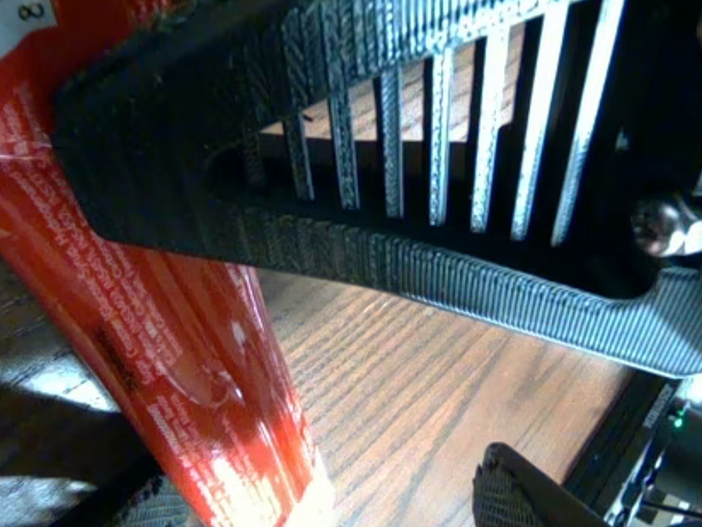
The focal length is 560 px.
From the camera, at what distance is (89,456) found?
0.080m

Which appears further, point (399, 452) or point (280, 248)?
point (399, 452)

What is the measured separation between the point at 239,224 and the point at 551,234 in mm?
38

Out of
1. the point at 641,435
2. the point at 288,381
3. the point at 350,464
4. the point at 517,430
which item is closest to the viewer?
the point at 288,381

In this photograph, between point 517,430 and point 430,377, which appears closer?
point 430,377

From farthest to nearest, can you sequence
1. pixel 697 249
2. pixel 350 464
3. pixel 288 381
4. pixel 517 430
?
pixel 517 430 → pixel 350 464 → pixel 288 381 → pixel 697 249

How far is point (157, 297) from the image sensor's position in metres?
0.074

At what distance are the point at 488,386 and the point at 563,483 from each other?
20.7cm

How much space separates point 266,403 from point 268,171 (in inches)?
1.88

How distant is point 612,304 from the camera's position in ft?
0.214

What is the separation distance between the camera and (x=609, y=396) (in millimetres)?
379

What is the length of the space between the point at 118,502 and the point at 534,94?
0.240ft

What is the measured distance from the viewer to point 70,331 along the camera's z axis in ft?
0.227

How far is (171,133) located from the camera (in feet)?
0.181

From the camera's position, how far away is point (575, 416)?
32.0cm

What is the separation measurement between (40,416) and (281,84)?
5.6 cm

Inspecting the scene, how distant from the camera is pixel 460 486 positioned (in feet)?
0.695

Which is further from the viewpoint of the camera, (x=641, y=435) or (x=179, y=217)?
(x=641, y=435)

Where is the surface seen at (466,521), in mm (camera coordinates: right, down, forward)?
(48, 108, 231)

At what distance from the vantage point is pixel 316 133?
0.093 m

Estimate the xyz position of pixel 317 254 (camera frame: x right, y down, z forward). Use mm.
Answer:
(-4, -1, 64)

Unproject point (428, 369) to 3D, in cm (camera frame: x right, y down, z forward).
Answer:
(2.2, 3.0, 15.7)

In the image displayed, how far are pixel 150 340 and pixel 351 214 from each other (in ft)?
0.112
